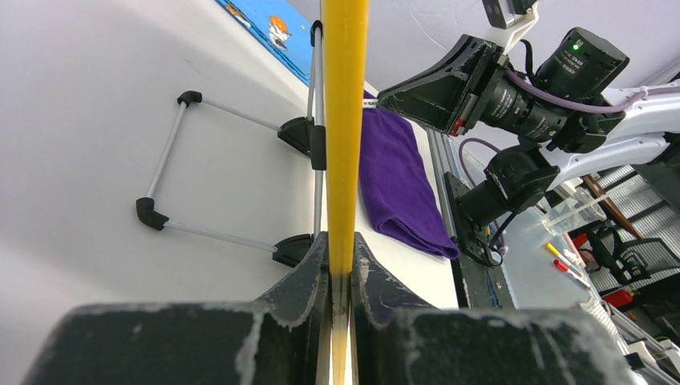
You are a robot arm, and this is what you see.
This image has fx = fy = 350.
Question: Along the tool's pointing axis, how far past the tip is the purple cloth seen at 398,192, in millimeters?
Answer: approximately 206 mm

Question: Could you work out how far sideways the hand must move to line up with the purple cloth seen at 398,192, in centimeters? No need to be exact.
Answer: right by 7 cm

